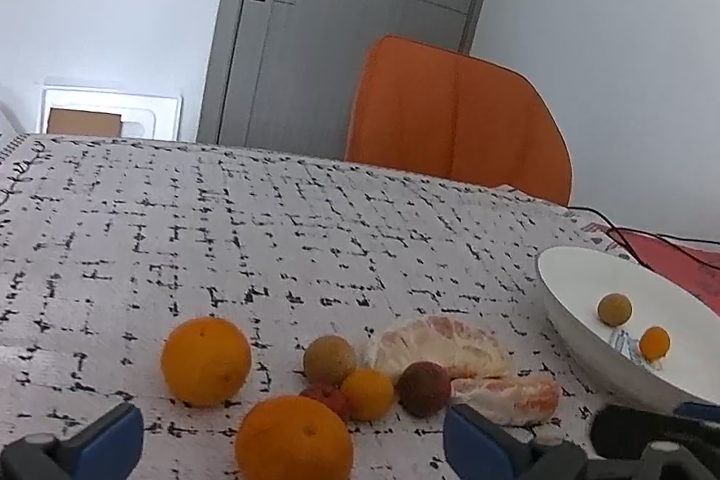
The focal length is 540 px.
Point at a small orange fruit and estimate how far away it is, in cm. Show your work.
Pixel: (291, 448)
Endpoints: (235, 452), (352, 452)
Span in the image = 352 - 235 = 117 px
Actual span ~ 4.1 cm
Depth = focal length * actual span / span in the image = 540 * 4.1 / 117 = 18.9 cm
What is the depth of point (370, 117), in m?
0.755
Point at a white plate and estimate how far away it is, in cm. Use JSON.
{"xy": [711, 367], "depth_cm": 32.0}
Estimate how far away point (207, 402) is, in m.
0.217
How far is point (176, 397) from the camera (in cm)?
22.0
